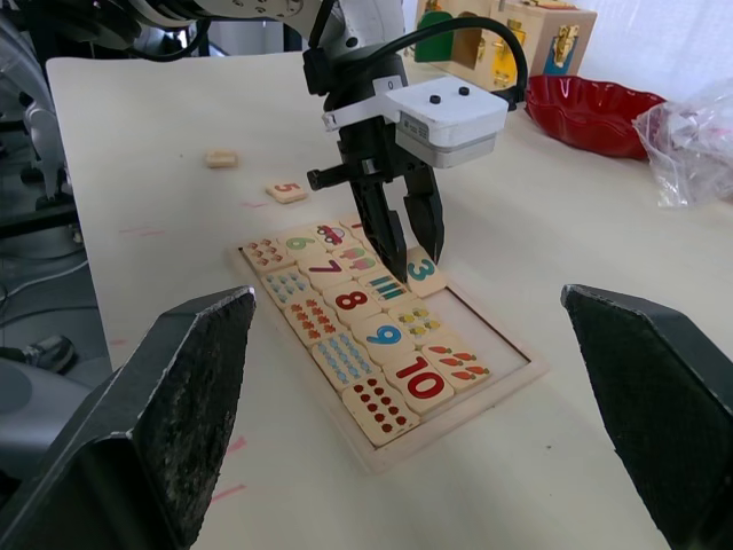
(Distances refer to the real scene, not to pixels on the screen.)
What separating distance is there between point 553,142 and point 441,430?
0.45 m

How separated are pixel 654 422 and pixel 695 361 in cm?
1.3

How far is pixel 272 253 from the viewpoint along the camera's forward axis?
0.33m

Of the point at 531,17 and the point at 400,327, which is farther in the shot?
the point at 531,17

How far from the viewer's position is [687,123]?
0.48 metres

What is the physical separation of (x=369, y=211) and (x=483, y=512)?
183 mm

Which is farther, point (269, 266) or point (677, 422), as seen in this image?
point (269, 266)

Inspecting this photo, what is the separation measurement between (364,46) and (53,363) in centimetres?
116.2

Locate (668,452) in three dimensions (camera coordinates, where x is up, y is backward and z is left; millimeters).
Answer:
(-27, -68, -47)

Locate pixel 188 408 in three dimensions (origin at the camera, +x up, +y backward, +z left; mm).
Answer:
(-20, -67, 26)

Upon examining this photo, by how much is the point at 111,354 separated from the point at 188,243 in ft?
0.36

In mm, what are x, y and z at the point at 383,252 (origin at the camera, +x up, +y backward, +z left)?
(15, -309, -14)

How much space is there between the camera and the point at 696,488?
62 mm

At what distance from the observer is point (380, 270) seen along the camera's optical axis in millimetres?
319

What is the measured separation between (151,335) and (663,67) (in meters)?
0.88

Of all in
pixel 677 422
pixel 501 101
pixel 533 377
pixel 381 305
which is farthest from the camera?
pixel 381 305

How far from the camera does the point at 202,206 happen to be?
0.38 meters

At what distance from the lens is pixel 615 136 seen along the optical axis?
19.66 inches

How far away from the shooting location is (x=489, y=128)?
0.22 meters

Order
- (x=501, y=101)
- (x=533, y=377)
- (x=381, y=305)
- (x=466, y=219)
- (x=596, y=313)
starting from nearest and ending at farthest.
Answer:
(x=596, y=313) → (x=501, y=101) → (x=533, y=377) → (x=381, y=305) → (x=466, y=219)

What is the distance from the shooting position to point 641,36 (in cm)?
71.7

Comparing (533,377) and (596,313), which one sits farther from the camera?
(533,377)

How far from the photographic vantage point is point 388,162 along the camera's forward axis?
27.6cm
